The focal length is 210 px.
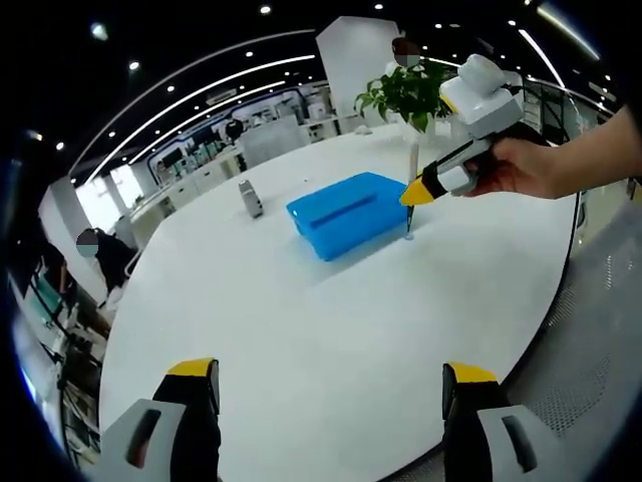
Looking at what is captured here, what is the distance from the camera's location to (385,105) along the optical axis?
1.828 feet

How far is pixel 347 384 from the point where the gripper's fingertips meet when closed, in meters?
0.075

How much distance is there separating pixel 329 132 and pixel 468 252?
3953 mm

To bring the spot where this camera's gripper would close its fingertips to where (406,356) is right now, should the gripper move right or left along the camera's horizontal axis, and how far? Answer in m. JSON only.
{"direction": "right", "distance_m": 0.065}

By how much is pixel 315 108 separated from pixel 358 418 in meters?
3.469

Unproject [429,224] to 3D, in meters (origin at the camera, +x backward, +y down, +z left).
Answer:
(-0.301, -0.053, -0.152)

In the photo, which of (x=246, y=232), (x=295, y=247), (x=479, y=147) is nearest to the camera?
(x=479, y=147)

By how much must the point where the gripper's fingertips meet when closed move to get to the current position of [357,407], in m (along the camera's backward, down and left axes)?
(-0.032, 0.068, -0.018)

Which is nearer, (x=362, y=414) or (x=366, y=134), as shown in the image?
(x=362, y=414)

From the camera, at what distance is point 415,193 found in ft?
0.722

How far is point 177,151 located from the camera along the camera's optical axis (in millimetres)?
3393

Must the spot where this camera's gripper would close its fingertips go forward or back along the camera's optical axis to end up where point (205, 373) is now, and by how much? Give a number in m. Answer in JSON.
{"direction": "back", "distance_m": 0.040}

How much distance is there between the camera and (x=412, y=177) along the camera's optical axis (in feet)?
0.759

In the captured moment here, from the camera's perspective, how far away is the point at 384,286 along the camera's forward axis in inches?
9.42

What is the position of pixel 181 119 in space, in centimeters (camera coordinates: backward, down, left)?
(-317.3, -324.0, 352.7)

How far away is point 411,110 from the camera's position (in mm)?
529

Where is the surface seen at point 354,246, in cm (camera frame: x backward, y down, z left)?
(-29.8, -1.7, -3.2)

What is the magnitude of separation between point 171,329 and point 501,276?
491 mm

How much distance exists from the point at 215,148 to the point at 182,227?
177.57 inches

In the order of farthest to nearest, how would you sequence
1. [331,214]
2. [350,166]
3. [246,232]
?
[350,166]
[246,232]
[331,214]

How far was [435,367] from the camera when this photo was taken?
156mm

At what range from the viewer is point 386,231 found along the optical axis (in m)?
0.313

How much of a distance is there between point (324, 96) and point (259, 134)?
3568 millimetres

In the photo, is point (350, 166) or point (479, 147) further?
point (350, 166)

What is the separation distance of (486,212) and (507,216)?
0.043m

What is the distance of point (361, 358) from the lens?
0.598ft

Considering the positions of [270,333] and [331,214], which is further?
[331,214]
